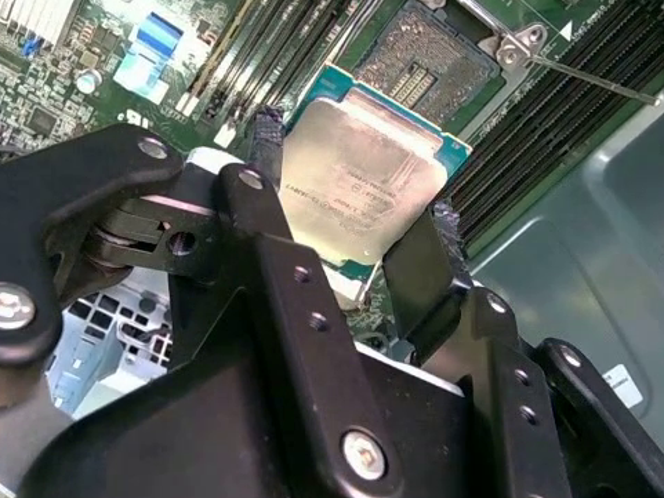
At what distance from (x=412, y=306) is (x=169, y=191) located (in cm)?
6.8

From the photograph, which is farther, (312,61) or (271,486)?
(312,61)

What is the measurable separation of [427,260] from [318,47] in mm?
127

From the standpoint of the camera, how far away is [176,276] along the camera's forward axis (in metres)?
0.11

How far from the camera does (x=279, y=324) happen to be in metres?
0.07

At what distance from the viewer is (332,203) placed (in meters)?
0.15

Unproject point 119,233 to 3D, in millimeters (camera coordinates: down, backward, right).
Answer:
(-3, -97, -39)

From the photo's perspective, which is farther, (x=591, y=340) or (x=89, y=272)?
(x=591, y=340)

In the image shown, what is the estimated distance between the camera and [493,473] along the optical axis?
7.5cm

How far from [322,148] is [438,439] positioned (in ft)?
0.26

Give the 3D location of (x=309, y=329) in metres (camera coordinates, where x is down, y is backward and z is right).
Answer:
(0.011, -0.076, -0.003)

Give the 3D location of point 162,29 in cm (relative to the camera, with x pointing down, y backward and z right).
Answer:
(-9.2, -22.1, -7.1)

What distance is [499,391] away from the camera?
89 mm

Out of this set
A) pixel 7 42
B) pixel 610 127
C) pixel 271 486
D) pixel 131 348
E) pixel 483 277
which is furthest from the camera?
pixel 131 348

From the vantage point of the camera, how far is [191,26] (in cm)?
22.5

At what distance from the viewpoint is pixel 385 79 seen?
0.781 feet

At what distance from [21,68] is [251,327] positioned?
219 mm

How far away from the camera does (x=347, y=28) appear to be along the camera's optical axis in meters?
0.23

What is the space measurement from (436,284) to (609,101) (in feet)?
0.55

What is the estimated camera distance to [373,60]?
9.16 inches

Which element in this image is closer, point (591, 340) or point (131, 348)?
point (591, 340)

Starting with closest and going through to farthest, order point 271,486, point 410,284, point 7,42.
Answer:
point 271,486, point 410,284, point 7,42

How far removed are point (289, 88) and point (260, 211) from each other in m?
0.15
